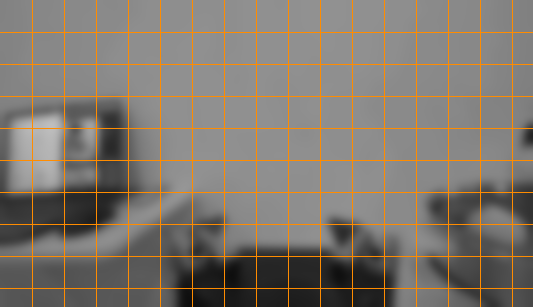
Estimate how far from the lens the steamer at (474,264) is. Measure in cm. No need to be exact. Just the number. 30
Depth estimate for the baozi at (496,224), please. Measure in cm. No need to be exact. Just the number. 40
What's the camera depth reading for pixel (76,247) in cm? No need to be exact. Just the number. 41
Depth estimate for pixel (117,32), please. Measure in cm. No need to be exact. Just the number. 73
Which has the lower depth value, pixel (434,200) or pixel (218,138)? pixel (434,200)
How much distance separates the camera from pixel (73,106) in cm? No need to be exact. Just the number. 75
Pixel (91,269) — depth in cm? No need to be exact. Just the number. 82
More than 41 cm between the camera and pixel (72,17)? yes
